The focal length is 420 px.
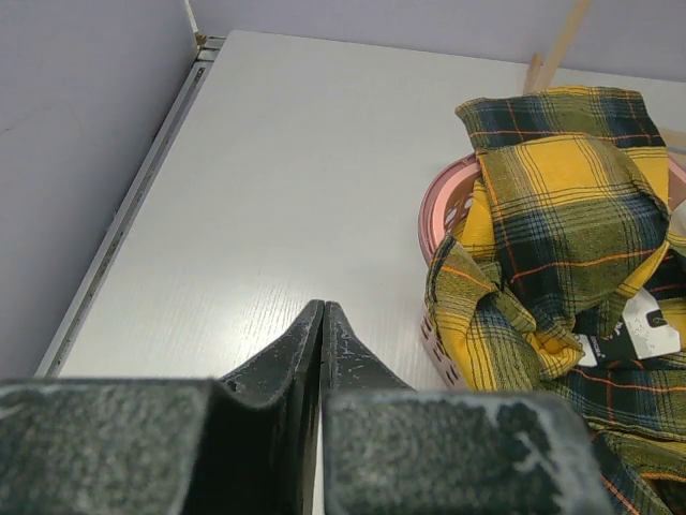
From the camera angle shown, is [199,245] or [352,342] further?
[199,245]

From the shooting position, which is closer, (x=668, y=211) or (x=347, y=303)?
(x=668, y=211)

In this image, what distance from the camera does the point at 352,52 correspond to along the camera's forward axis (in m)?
0.617

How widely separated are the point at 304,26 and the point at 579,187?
0.515 m

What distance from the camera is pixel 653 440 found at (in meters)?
0.236

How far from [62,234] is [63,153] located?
0.082 m

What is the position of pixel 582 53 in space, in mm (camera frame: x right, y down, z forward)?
(345, -296, 593)

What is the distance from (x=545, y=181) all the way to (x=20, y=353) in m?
0.476

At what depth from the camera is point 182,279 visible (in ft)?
1.408

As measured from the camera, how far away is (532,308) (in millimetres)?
267

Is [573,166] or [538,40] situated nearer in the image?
[573,166]

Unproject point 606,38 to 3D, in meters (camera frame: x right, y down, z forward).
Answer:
(0.364, -0.306, 0.571)

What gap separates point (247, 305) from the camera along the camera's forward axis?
0.416m

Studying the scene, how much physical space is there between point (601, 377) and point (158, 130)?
58.7 cm

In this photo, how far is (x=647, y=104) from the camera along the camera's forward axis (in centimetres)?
57.2

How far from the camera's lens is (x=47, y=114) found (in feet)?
1.285

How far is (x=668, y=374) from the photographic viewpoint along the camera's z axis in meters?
0.263

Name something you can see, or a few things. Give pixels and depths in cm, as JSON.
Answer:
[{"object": "yellow-and-black plaid shirt", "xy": [557, 215], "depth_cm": 25.2}, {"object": "pink container", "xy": [440, 209], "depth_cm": 26.1}]
